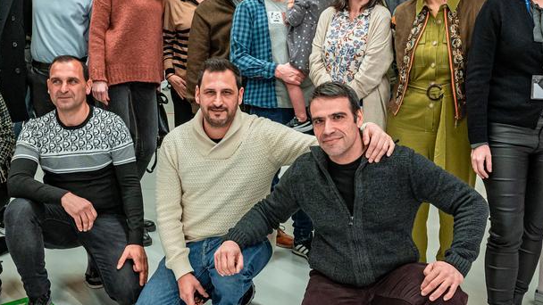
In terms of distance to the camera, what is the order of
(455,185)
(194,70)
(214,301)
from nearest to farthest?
(455,185) → (214,301) → (194,70)

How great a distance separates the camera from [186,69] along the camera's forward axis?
306 cm

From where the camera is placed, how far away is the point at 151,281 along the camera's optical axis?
2328 millimetres

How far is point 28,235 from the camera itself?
2.29m

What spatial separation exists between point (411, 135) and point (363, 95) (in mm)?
266

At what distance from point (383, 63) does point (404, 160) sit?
2.17 ft

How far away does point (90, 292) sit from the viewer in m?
2.69

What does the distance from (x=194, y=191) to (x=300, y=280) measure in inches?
33.3

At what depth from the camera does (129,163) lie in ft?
8.09

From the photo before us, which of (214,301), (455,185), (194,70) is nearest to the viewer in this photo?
(455,185)

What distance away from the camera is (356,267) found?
6.33 ft

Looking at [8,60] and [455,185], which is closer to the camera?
[455,185]

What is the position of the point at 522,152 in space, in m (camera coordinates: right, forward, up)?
(0.89, 2.03, 0.00)

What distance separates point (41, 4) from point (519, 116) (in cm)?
242

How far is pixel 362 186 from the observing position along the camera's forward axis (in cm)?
188

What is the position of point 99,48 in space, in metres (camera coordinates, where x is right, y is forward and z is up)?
(-0.88, 2.89, 0.53)

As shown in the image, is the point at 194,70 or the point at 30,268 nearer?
the point at 30,268

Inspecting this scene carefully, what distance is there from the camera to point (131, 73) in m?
2.97

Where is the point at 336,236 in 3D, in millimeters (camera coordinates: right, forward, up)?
(218, 1957, -279)

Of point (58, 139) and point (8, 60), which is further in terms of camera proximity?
point (8, 60)

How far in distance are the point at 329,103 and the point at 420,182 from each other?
0.40 metres

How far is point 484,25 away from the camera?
2016 mm

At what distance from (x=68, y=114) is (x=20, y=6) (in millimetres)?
989
